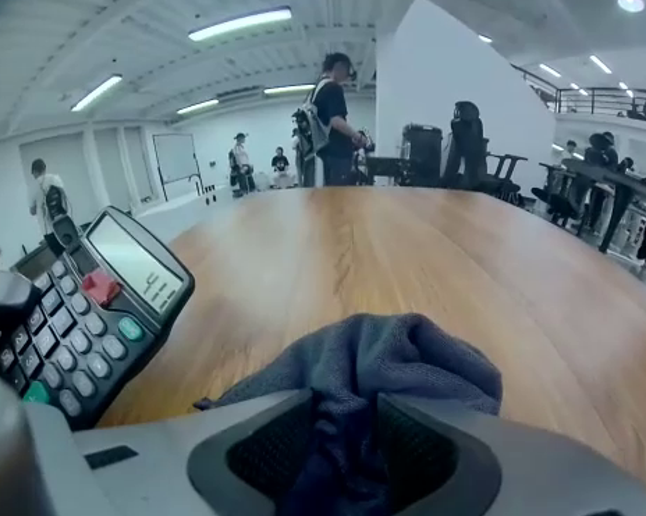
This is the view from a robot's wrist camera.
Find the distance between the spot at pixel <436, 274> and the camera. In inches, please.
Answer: 8.6
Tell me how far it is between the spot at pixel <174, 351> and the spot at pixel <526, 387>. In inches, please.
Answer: 10.6
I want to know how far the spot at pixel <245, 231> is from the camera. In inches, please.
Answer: 15.8
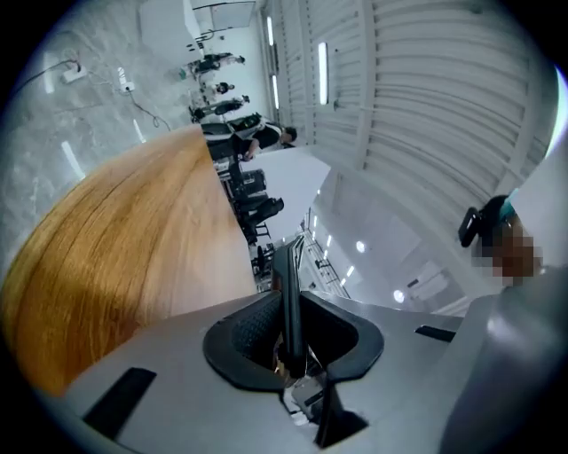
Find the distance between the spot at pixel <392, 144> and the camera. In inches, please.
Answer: 57.5
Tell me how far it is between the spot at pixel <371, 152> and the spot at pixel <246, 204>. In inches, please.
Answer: 123.9
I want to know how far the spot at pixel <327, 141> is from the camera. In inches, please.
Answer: 112.7
